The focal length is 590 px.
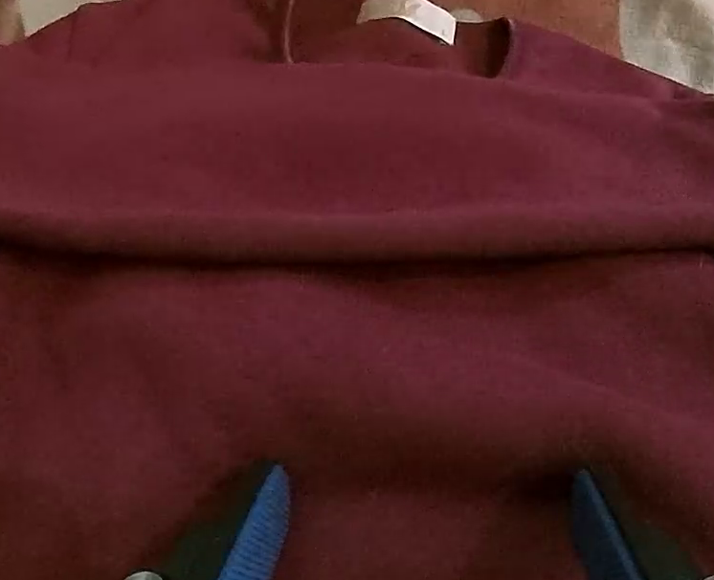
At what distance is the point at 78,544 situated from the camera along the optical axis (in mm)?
102

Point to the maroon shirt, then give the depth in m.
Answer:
(398, 303), 0.143 m

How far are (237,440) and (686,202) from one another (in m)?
0.145

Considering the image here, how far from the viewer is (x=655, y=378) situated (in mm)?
130

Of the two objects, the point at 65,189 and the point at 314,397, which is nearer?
the point at 314,397

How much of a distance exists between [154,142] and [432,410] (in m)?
0.120

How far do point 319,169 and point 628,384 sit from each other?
0.104 m

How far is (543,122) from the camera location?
191mm

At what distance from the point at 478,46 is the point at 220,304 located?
196mm

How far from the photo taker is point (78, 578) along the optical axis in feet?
0.321

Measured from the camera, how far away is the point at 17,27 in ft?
0.828

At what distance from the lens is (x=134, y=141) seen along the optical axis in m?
0.175

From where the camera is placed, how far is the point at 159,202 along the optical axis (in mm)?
157

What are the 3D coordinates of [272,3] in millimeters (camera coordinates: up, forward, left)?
(140, 264, 44)

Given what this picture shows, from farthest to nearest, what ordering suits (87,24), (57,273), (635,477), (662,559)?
(87,24)
(57,273)
(635,477)
(662,559)

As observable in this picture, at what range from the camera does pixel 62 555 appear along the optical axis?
0.100 meters

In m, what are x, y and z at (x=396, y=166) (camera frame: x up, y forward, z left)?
(0.037, 0.174, -0.011)

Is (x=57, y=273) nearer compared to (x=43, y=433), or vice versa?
(x=43, y=433)
